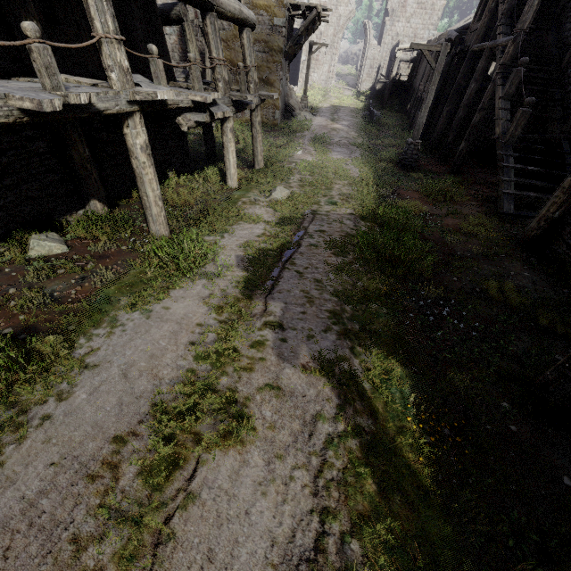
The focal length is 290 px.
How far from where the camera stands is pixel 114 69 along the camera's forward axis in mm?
5004

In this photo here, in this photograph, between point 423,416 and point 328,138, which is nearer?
point 423,416

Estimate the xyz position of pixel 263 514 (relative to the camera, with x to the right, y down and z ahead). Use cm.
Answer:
(-19, 197, 246)

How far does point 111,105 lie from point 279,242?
3905 mm

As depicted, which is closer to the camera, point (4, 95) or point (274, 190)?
point (4, 95)

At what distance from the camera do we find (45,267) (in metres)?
5.20

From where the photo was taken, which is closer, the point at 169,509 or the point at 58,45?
the point at 169,509

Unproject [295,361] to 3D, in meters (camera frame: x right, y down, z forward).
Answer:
(0.14, 1.03, 3.86)

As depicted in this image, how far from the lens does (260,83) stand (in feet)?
60.2

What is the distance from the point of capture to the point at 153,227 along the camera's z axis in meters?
6.60

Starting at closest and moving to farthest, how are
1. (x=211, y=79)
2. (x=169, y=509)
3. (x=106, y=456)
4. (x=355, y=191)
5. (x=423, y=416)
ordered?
(x=169, y=509)
(x=106, y=456)
(x=423, y=416)
(x=355, y=191)
(x=211, y=79)

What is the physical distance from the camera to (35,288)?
4.97m

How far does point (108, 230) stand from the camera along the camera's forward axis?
21.7ft

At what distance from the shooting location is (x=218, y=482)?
263 cm

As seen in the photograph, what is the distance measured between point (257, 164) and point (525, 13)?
36.9 feet

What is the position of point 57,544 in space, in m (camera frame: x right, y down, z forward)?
(-1.74, 1.98, 2.18)

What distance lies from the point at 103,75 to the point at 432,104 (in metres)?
19.1

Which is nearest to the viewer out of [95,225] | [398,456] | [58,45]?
[398,456]

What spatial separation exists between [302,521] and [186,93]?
8428 mm

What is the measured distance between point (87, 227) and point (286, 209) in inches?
193

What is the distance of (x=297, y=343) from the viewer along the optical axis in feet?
13.5

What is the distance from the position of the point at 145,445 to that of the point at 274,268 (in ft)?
12.3

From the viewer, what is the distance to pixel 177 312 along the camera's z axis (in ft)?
14.4
